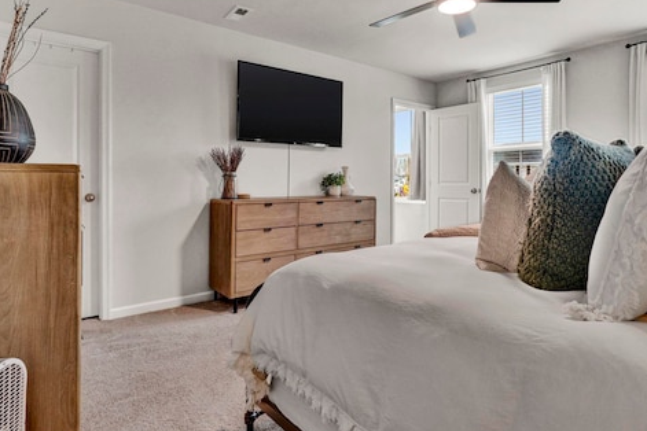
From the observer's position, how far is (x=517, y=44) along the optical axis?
13.2ft

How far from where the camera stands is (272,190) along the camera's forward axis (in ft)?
13.8

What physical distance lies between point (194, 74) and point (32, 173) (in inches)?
96.6

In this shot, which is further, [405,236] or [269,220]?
[405,236]

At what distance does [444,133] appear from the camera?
17.6 ft

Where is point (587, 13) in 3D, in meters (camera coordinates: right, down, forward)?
(2.25, -1.73, 3.20)

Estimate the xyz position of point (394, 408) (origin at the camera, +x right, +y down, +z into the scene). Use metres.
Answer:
(0.19, 0.50, 1.08)

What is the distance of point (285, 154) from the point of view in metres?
4.27

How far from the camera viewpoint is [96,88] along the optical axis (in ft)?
10.8

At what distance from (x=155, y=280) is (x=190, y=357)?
3.85ft

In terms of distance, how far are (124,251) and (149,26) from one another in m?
1.88

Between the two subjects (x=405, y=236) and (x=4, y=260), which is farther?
(x=405, y=236)

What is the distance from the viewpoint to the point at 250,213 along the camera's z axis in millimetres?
3542

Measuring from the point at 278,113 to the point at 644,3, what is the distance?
10.8ft

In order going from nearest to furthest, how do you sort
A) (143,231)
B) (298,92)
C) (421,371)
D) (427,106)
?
(421,371)
(143,231)
(298,92)
(427,106)

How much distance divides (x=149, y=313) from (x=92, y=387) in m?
1.25

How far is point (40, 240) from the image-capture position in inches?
59.2

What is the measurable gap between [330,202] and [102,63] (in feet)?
7.47

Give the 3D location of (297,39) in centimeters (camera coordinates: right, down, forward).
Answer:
(-26, -180, 401)

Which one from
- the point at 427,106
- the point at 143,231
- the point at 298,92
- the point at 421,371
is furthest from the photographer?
the point at 427,106

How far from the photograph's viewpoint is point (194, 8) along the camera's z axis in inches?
132

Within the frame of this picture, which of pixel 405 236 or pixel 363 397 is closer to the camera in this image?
pixel 363 397

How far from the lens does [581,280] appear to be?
110cm
